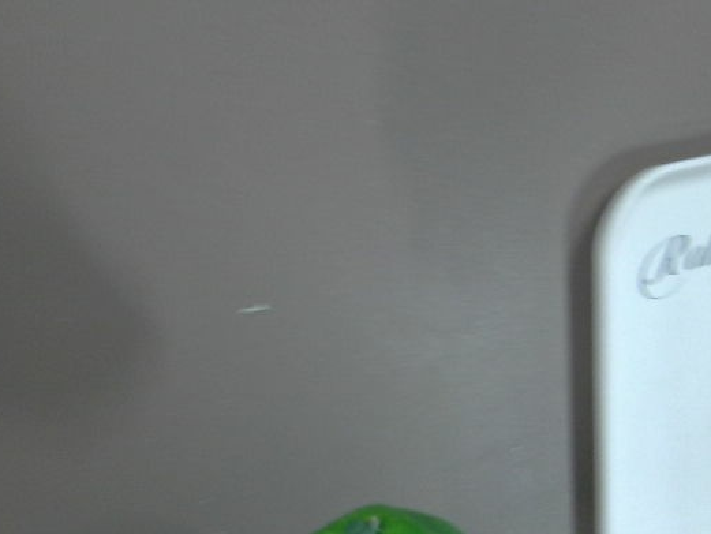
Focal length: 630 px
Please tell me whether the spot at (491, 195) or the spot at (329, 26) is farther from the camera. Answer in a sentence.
I think the spot at (491, 195).
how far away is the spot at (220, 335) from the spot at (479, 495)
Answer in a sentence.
My estimate is 5.5 inches.
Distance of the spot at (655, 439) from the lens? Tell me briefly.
12.2 inches or so.
